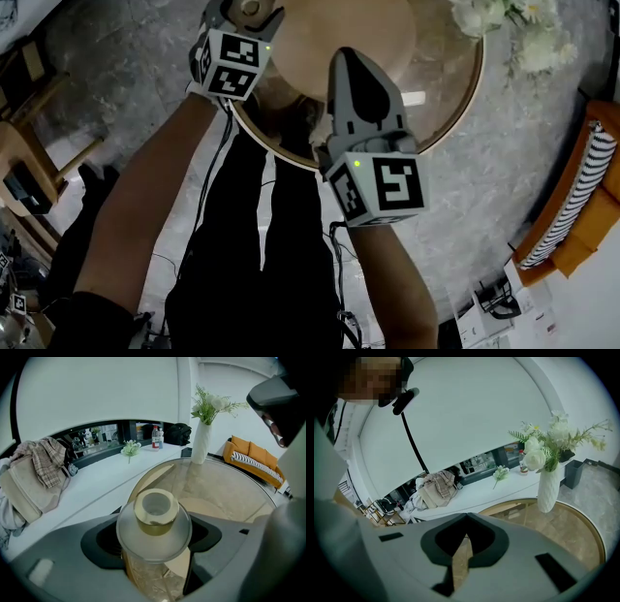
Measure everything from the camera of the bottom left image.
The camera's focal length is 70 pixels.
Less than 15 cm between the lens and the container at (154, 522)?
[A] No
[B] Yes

B

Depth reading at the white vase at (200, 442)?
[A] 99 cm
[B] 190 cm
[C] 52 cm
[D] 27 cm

D

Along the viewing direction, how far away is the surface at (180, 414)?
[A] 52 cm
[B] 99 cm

B

